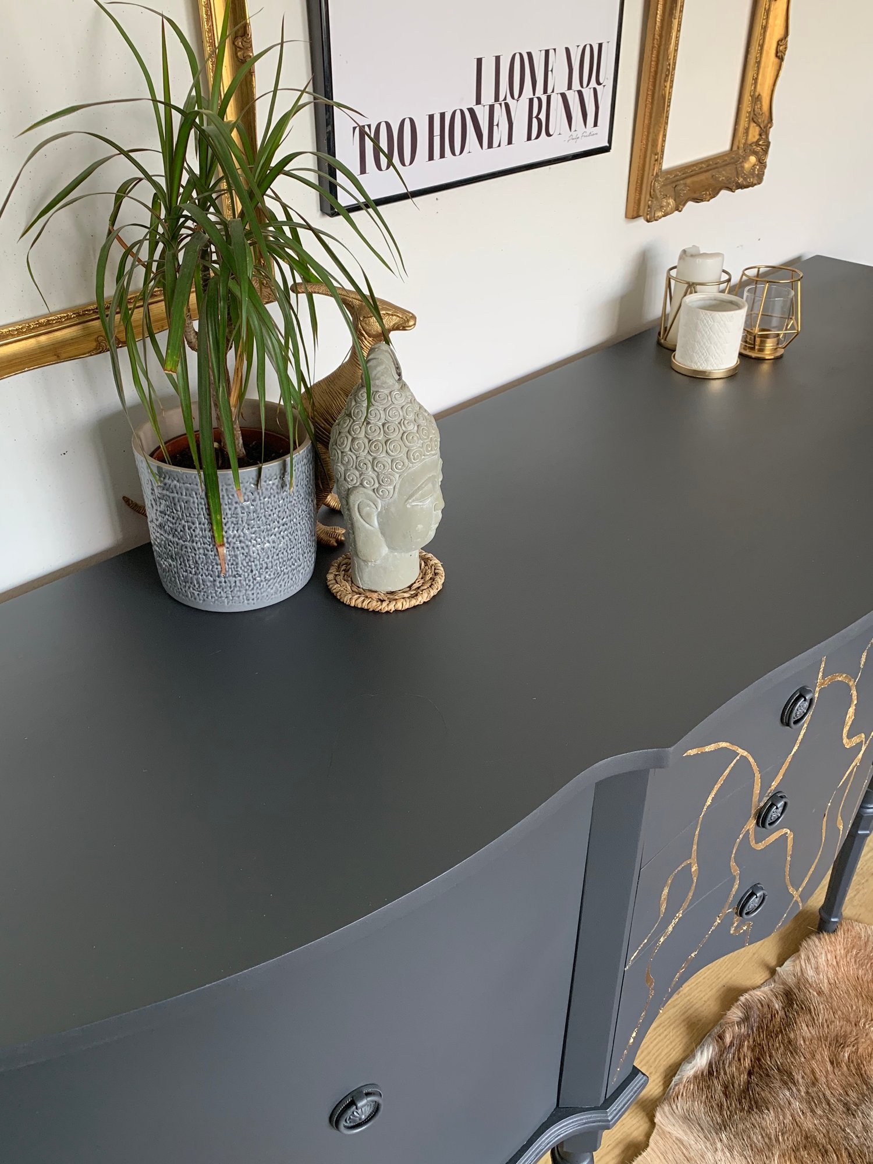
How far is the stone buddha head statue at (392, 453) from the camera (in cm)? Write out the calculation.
Edge pixels: (372, 347), (402, 589)
Real size ≈ 21.6 cm
Size in pixels = √((402 − 372)² + (589 − 347)²) = 244 px
Focal length ≈ 940 px
Distance from the camera = focal length × real size / size in pixels = 940 × 21.6 / 244 = 83.2 cm
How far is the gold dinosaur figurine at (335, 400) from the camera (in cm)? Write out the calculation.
Edge pixels: (318, 284), (341, 545)
Real size ≈ 25.9 cm
Size in pixels = √((341 − 318)² + (545 − 284)²) = 262 px
Distance from the camera = focal length × real size / size in pixels = 940 × 25.9 / 262 = 92.9 cm
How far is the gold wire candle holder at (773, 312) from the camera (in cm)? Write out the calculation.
Edge pixels: (769, 265), (769, 359)
Real size ≈ 15.0 cm
Size in pixels = 359 − 265 = 94 px
Distance from the camera = focal length × real size / size in pixels = 940 × 15.0 / 94 = 150.0 cm
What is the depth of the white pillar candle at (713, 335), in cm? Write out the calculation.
Edge pixels: (716, 292), (703, 378)
Real size ≈ 12.5 cm
Size in pixels = √((716 − 703)² + (378 − 292)²) = 87 px
Distance from the camera = focal length × real size / size in pixels = 940 × 12.5 / 87 = 135.1 cm
